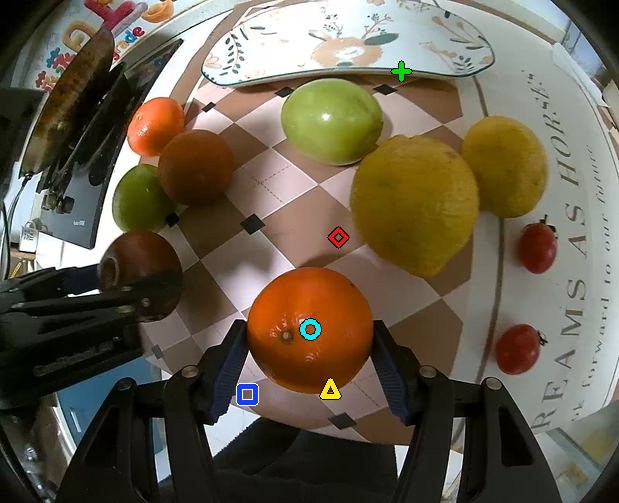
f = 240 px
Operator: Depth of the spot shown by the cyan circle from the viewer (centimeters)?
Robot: 8.9 cm.
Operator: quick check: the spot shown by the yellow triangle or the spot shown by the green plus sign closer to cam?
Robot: Looks like the spot shown by the yellow triangle.
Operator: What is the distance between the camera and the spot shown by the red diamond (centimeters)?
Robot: Roughly 14.2 cm.
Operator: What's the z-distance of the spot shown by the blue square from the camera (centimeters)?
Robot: 14.8 cm from the camera.
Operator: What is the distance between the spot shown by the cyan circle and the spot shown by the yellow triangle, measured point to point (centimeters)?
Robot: About 3.0 cm, straight-line.
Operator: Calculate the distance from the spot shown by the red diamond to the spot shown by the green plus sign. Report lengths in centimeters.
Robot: They're about 12.5 cm apart.
